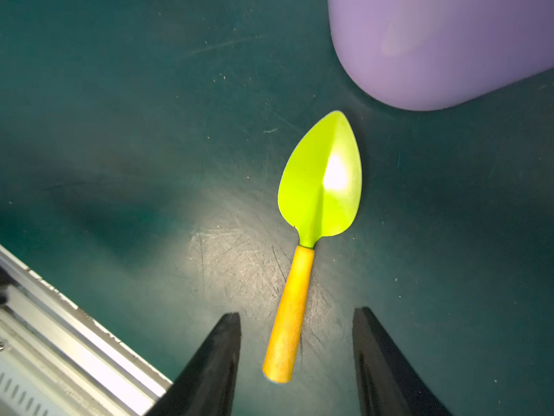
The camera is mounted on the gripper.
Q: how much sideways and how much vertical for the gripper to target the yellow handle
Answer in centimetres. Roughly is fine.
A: 0 left, then 9 down
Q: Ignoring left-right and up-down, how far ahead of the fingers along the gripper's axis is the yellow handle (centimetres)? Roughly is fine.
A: 6
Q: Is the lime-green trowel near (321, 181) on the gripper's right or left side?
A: right
